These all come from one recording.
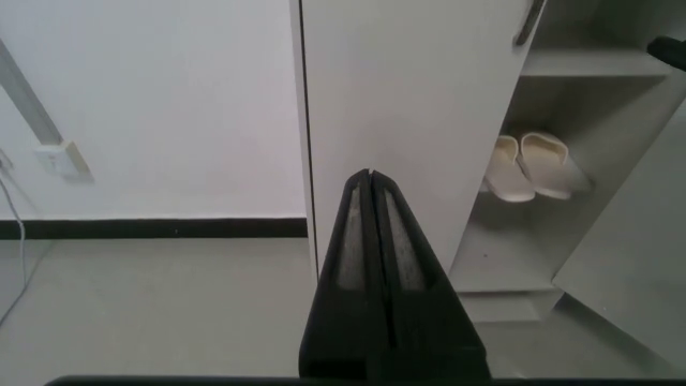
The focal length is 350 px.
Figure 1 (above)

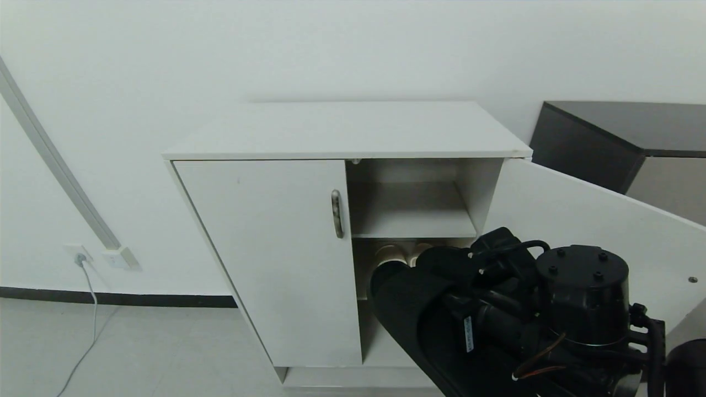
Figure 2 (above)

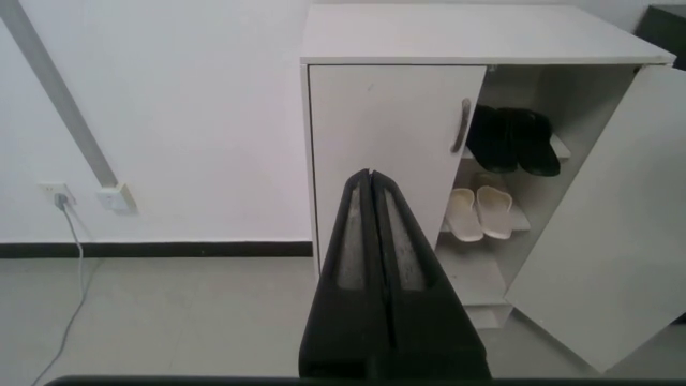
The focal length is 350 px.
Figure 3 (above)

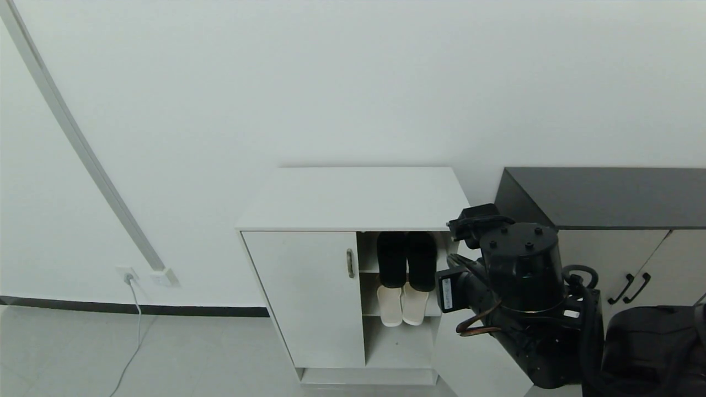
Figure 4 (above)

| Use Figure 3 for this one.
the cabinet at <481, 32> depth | 50 centimetres. |
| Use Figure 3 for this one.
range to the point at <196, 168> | 88 centimetres. |
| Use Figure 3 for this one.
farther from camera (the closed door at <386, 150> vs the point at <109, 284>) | The point at <109, 284>. |
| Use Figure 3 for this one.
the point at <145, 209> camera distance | 97 centimetres. |
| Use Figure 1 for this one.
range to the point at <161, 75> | 63 centimetres. |
